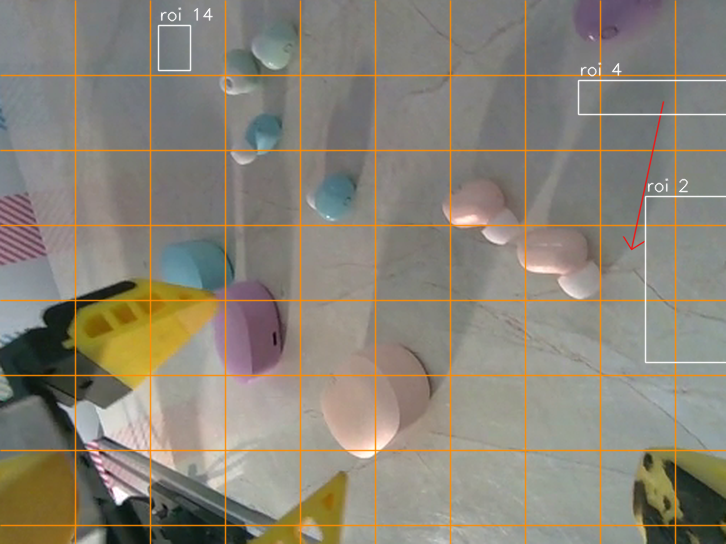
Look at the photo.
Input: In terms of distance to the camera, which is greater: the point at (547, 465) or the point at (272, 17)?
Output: point at (272, 17)
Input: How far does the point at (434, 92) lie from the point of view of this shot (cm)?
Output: 20.3
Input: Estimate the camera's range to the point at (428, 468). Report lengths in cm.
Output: 26.3
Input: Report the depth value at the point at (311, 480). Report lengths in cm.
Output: 34.7
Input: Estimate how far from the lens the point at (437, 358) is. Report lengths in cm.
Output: 23.9
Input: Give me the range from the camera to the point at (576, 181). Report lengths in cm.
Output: 17.4
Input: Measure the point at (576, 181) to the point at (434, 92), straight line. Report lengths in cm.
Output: 6.1
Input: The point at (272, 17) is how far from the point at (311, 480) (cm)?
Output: 26.3
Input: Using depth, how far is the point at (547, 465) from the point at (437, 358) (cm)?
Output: 5.9
